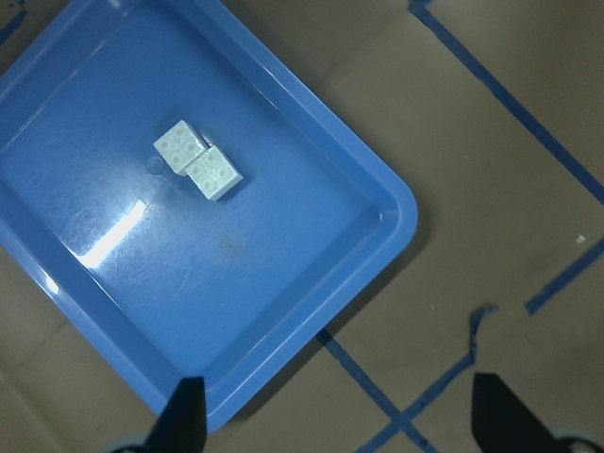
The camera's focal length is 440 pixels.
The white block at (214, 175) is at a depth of 35.0 cm.
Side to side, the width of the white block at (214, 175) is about 3.3 cm.
